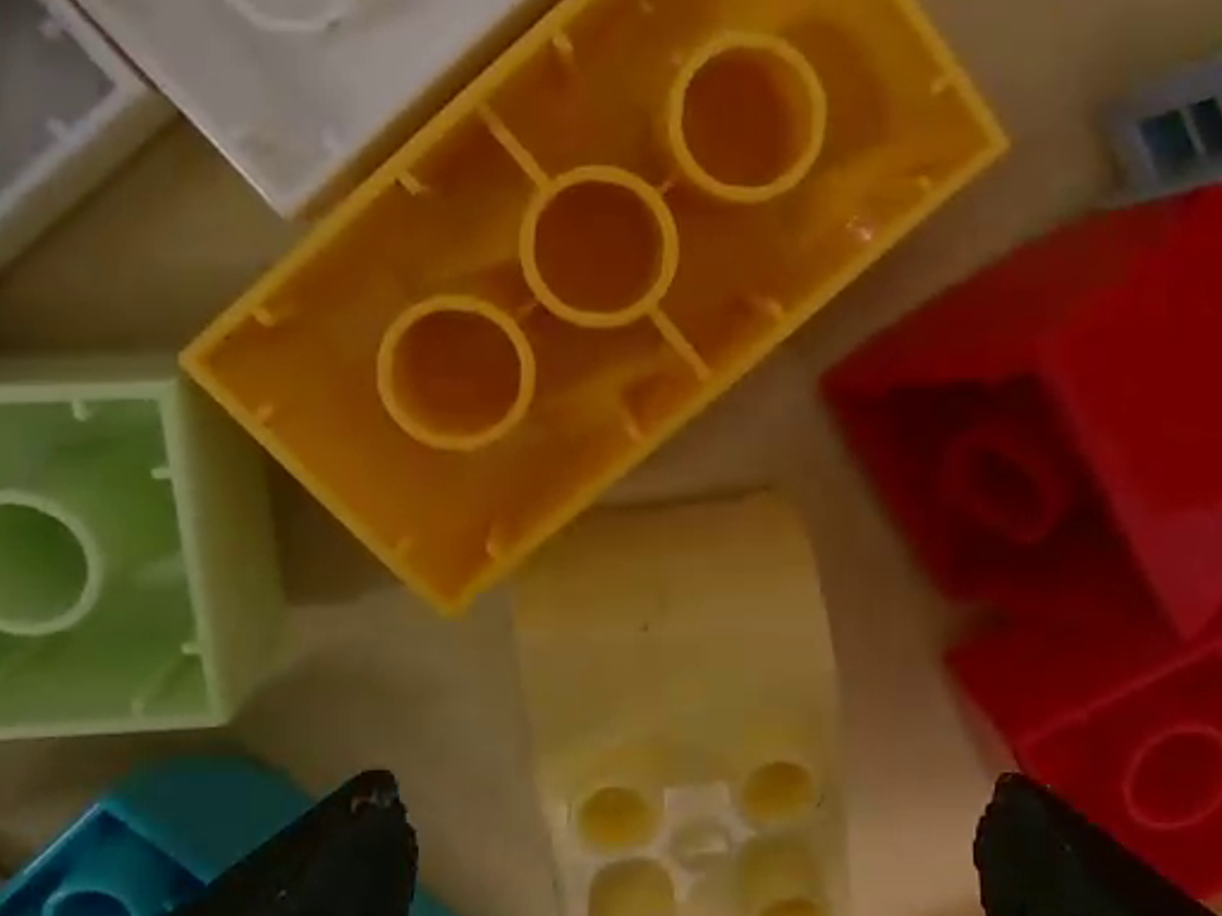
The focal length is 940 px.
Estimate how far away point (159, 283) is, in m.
0.096
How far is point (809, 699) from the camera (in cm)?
9.7
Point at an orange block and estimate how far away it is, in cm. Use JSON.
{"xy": [599, 247], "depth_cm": 8.4}
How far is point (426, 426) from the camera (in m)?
0.081
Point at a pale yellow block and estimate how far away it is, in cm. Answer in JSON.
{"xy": [680, 721], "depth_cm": 9.6}
